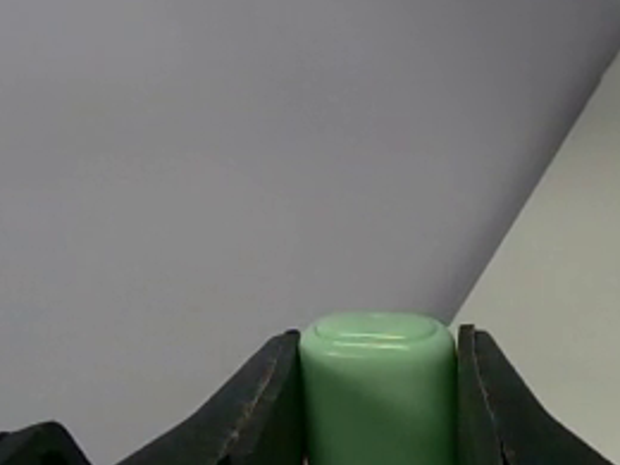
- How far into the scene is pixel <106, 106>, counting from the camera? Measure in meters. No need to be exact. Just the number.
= 0.64
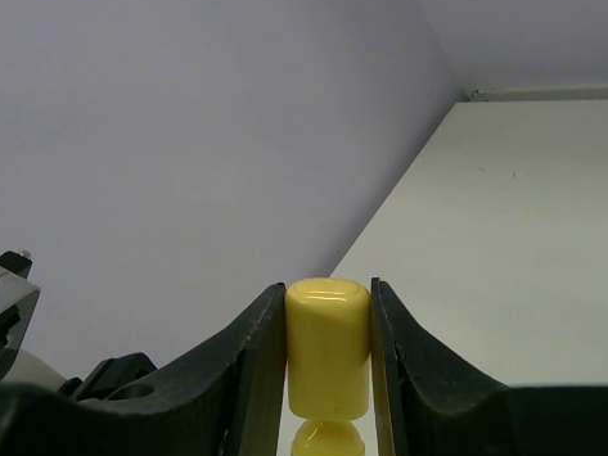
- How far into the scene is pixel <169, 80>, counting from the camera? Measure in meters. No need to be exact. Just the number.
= 0.57
